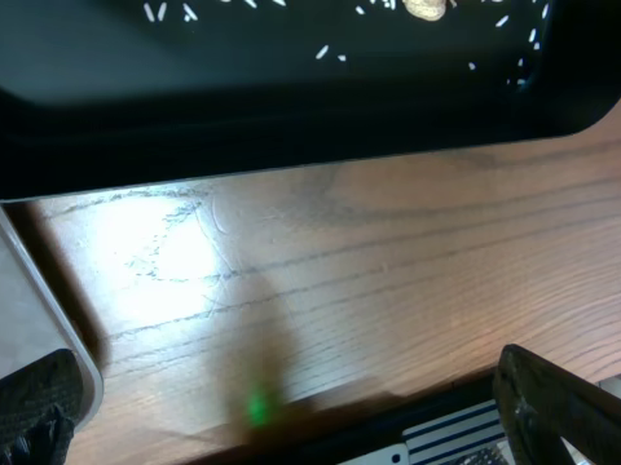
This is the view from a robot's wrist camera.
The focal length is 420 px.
Identify whichever of point <76, 124> and point <528, 274> lies farther from the camera. Tell me briefly.
Point <528, 274> is more distant.
Identify whichever of point <349, 382> and point <555, 402> lies farther from the camera. Tell me briefly.
Point <349, 382> is more distant.
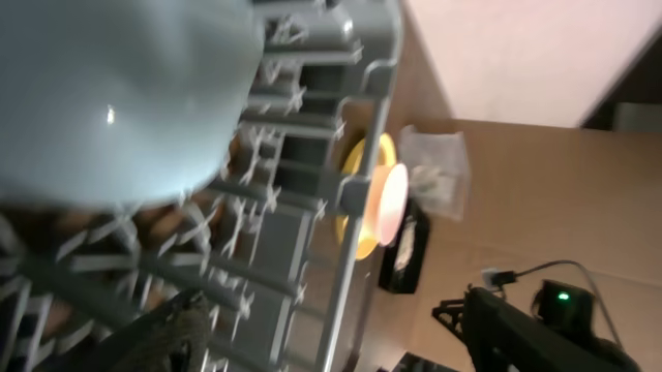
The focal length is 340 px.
Identify whichever of point <297, 151> and point <499, 16> lies farther from the camera. Tell me briefly.
Point <499, 16> is more distant.
Identify whichever of point <418, 192> and point <571, 126> lies farther from the camera. Tell me briefly.
Point <571, 126> is more distant.
